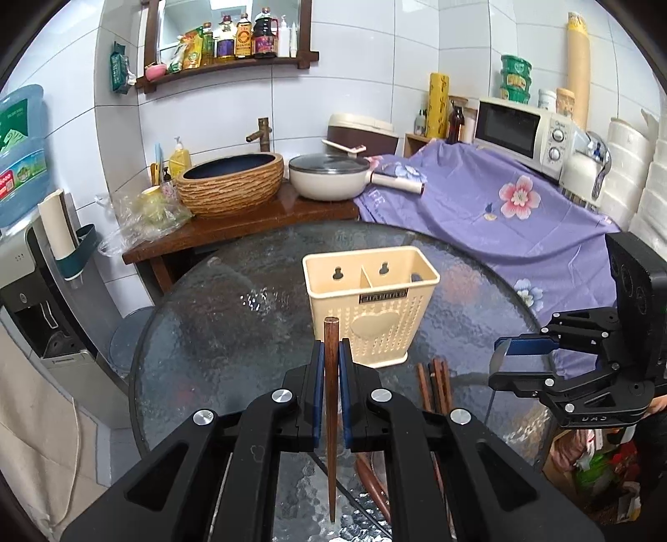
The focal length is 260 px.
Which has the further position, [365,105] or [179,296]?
[365,105]

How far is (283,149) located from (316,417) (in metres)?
1.171

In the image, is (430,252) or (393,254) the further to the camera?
(430,252)

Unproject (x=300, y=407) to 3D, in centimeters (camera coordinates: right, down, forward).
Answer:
(-1.1, 4.2, 7.7)

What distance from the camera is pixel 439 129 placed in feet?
3.288

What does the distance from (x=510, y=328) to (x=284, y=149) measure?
1090 mm

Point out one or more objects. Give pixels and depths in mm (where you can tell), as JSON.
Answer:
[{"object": "wooden counter", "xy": [250, 217], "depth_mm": 741}, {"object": "brown chopstick", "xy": [332, 417]}, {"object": "purple flowered cloth", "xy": [500, 217], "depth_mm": 723}, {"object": "white pan", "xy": [329, 179], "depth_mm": 744}, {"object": "cream two-compartment utensil holder", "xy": [371, 304], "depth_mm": 263}, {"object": "round glass table", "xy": [217, 334]}]

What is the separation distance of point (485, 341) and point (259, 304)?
0.412 m

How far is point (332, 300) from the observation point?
9.77 inches

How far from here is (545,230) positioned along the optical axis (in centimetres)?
57.9

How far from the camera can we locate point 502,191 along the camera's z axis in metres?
0.729

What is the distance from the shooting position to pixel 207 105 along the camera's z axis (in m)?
0.785

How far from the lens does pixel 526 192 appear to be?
64.2 cm

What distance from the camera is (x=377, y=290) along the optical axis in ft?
0.818

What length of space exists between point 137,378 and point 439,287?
58.9 cm

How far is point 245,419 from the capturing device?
66mm

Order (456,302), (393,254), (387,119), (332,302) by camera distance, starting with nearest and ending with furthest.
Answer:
(332,302)
(393,254)
(456,302)
(387,119)

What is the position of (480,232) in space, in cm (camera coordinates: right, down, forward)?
(47.8, -15.5, 72.5)
